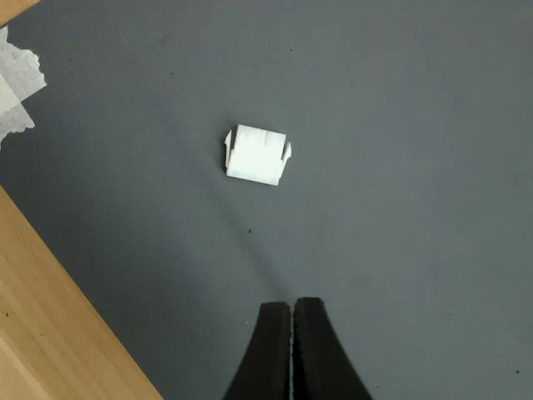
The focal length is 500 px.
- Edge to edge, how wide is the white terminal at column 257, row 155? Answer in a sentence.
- The real width of the white terminal at column 257, row 155 is roughly 2.9 cm.
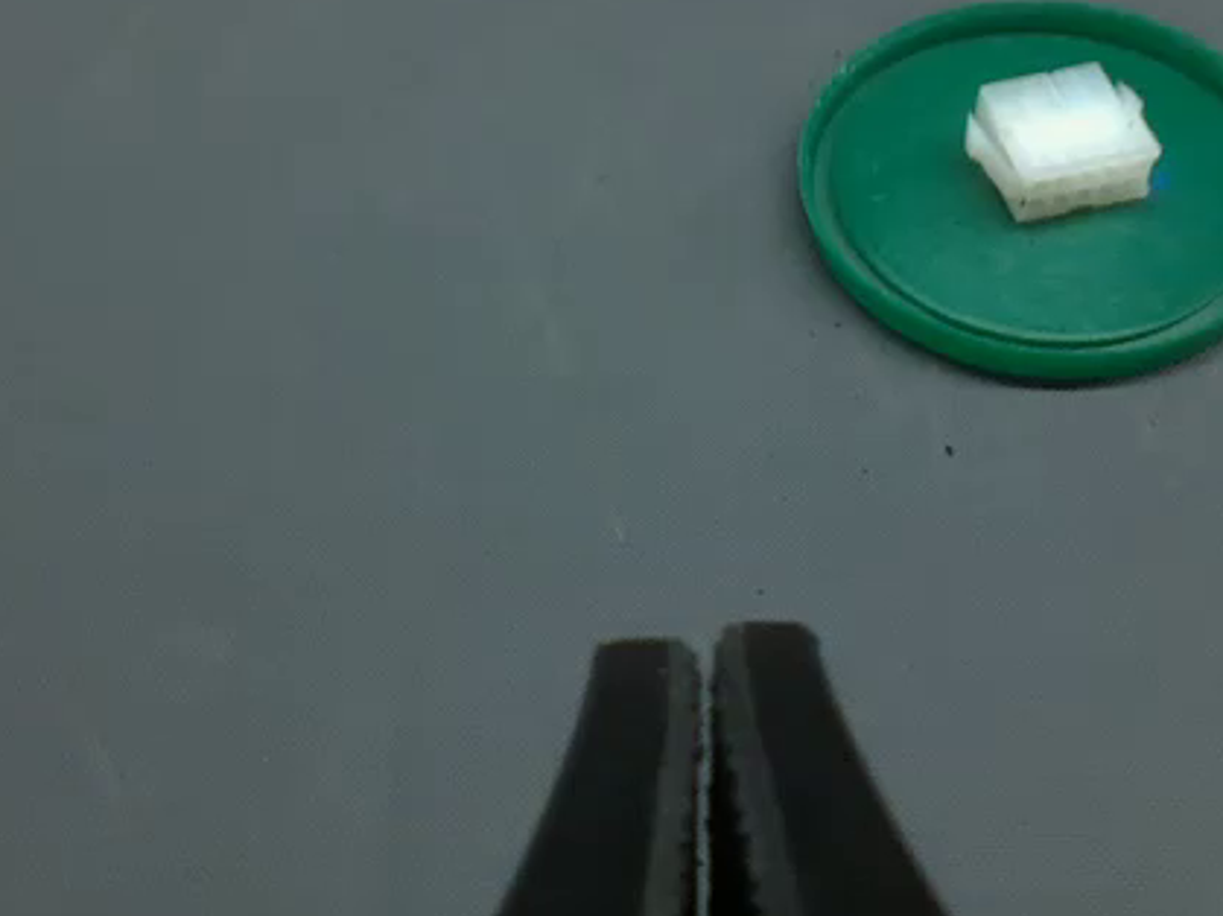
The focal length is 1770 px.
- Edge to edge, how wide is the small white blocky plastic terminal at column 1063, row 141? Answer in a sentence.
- The real width of the small white blocky plastic terminal at column 1063, row 141 is roughly 3.0 cm.
